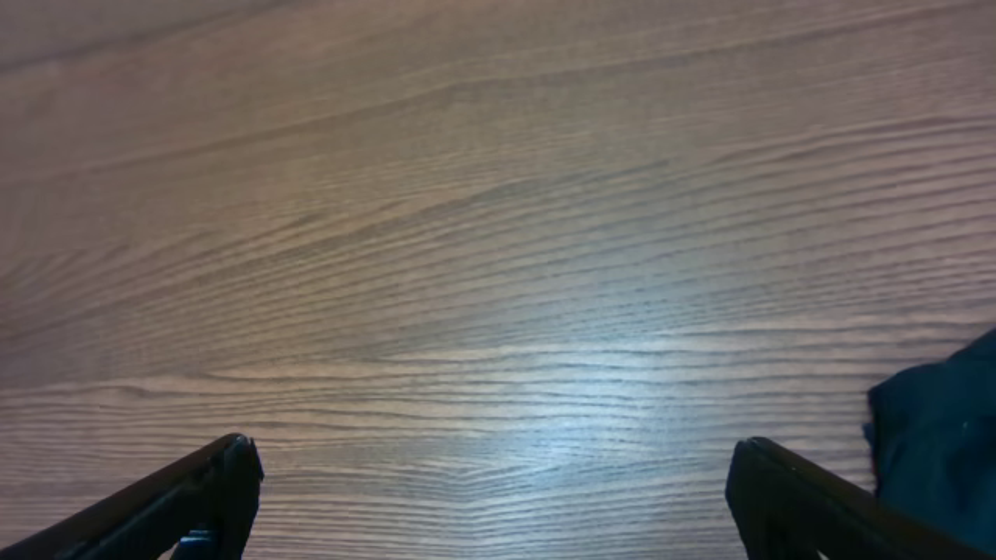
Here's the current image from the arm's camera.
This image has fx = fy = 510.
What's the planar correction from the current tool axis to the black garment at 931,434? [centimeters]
right by 21.1 cm, down by 9.9 cm
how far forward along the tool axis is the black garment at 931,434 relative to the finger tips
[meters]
approximately 0.119 m
